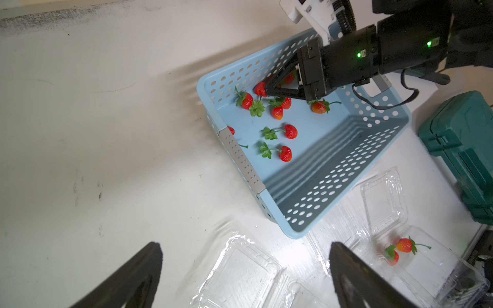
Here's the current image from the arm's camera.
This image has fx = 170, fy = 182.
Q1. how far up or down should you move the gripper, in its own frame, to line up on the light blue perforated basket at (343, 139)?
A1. down: 4.4 centimetres

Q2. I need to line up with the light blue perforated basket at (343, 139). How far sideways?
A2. right: 19.3 centimetres

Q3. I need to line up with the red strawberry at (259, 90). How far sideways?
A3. right: 2.3 centimetres

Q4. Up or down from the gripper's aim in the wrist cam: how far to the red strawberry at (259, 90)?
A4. up: 4.3 centimetres

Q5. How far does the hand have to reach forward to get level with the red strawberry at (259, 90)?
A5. 25.4 centimetres

